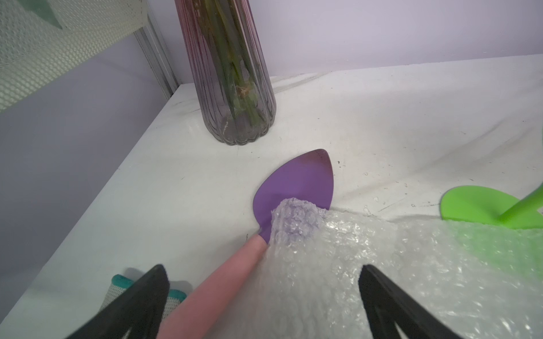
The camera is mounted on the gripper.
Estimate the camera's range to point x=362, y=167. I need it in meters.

0.219m

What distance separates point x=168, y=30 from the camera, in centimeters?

36.2cm

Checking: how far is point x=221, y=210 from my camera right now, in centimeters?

20.5cm

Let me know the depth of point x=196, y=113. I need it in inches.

13.3in

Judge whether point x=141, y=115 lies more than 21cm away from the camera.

Yes

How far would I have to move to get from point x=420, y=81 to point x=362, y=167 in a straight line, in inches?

8.4in

